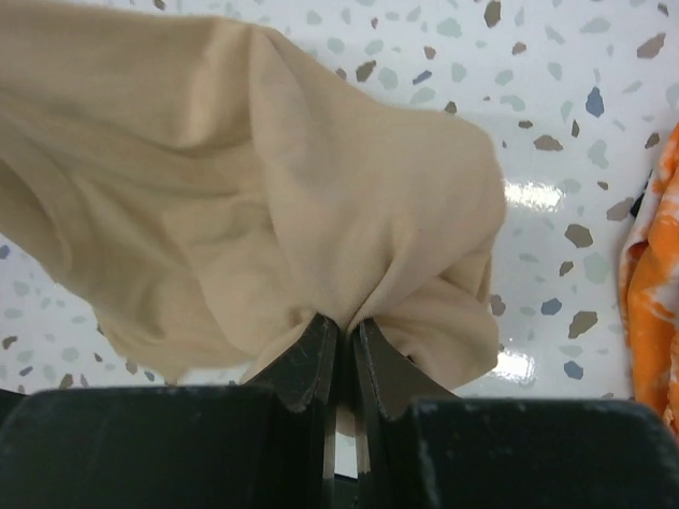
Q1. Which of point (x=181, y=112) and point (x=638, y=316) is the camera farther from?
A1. point (x=638, y=316)

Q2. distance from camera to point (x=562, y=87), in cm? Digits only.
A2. 31.3

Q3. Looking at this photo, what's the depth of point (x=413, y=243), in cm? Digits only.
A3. 14.5

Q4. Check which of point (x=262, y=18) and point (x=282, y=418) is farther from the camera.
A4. point (x=262, y=18)

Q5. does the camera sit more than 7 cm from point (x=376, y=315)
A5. yes

